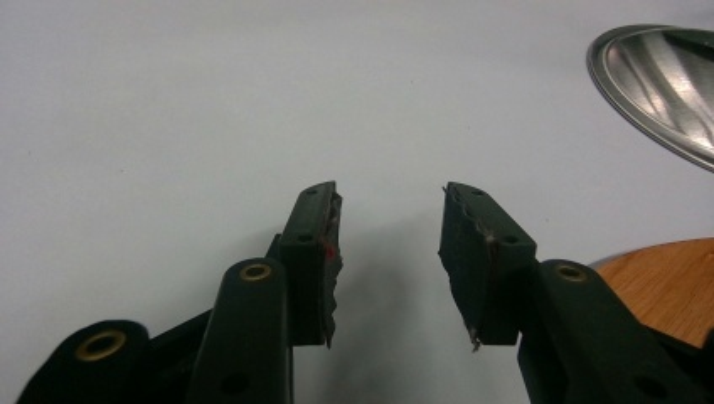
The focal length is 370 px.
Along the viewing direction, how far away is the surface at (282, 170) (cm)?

14.6 cm.

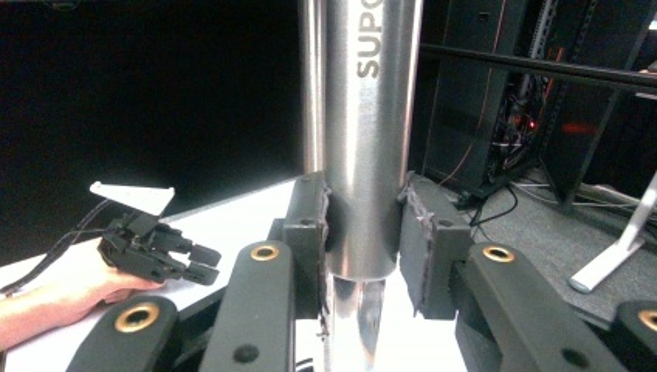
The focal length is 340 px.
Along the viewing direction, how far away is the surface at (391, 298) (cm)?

43.8 cm.

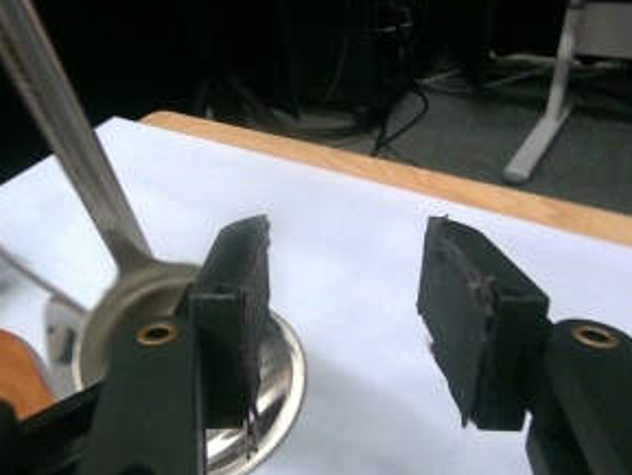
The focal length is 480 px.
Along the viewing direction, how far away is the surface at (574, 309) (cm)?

33.3 cm.

